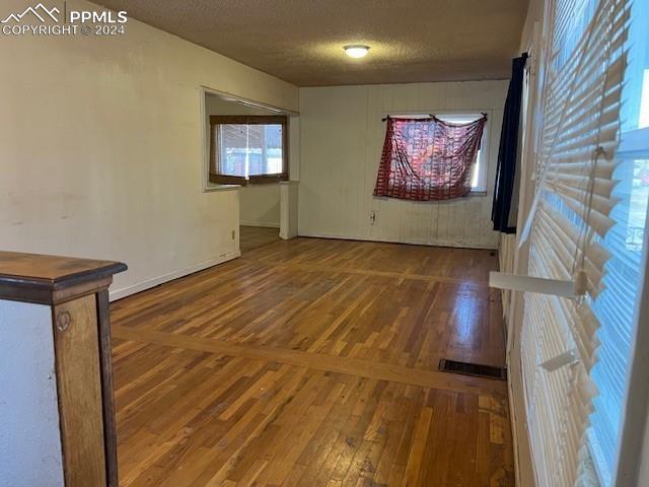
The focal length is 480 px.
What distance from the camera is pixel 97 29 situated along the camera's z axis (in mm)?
3719

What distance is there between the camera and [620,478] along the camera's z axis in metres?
0.51

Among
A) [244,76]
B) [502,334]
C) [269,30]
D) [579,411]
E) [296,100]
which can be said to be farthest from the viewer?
[296,100]

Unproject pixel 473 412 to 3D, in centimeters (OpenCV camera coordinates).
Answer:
(72, 82, 236)

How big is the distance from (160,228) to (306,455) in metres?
3.12

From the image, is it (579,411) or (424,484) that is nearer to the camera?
(579,411)

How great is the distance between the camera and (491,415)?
233cm

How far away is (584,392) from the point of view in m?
0.66

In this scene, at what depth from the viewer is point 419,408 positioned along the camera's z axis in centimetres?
238

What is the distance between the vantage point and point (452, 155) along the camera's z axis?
678cm

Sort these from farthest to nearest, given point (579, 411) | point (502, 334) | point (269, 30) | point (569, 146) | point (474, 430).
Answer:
point (269, 30) → point (502, 334) → point (474, 430) → point (569, 146) → point (579, 411)

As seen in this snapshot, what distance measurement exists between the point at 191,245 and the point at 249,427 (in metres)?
3.16

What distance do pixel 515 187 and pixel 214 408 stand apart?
87.9 inches

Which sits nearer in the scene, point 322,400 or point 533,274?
point 533,274

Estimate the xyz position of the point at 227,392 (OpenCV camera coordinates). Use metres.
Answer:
(-0.50, 0.77, 2.51)

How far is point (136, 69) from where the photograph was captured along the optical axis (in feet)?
13.4

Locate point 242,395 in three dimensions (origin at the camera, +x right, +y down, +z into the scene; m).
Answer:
(-0.42, 0.78, 2.48)

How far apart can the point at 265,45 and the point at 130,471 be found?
4.14 m

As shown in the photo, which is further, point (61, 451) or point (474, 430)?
point (474, 430)

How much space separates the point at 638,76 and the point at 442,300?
3.76 meters

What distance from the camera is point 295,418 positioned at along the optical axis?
2.27m

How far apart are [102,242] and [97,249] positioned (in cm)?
7

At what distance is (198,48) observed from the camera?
4.86 meters
